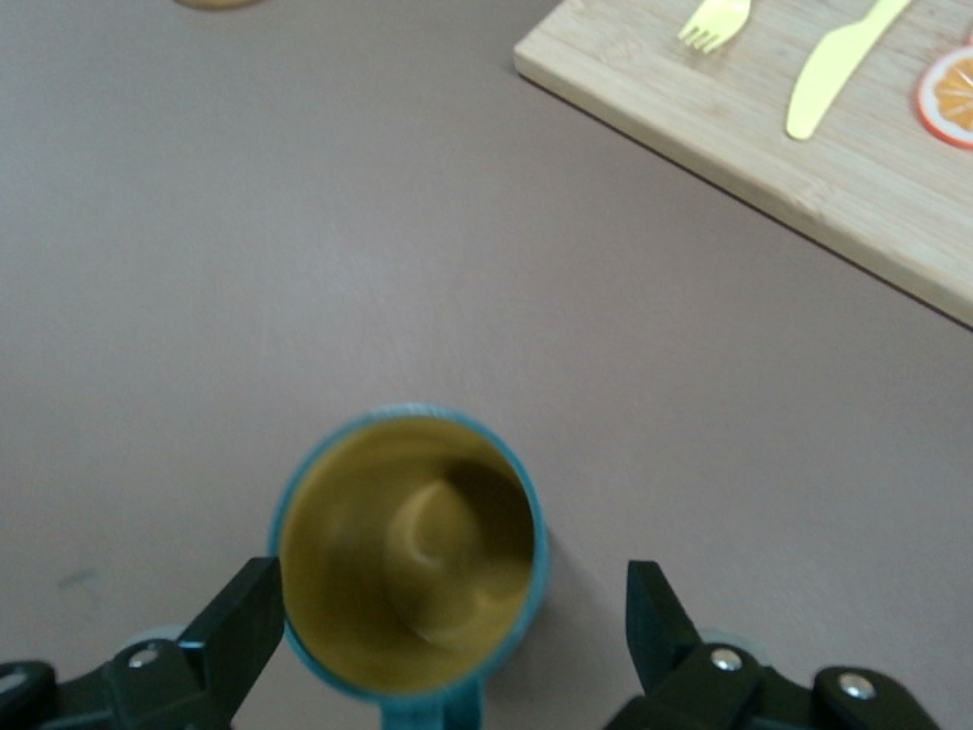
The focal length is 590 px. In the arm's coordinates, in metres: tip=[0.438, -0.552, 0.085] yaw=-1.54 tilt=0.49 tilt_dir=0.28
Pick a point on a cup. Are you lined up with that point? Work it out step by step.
Cup: pixel (411, 539)
Spot straight below the gripper: (498, 599)
Gap right in the image ≈ -0.038 m
Gap up in the image ≈ 0.026 m
Image right, in the arm's axes = (cos(yaw), sin(yaw)) = (cos(-1.54), sin(-1.54)) = (0.031, -1.000)
Image up, in the arm's axes = (-sin(yaw), cos(yaw)) = (1.000, 0.031)
Move = gap right × image right + gap up × image up = -0.038 × (0.031, -1.000) + 0.026 × (1.000, 0.031) = (0.025, 0.039) m
Goal = tip + move = (0.438, -0.552) + (0.025, 0.039) = (0.463, -0.513) m
Distance to move = √(0.025² + 0.039²) = 0.046 m
Lined up (within 0.02 m)? 0.046 ≥ 0.02, so no
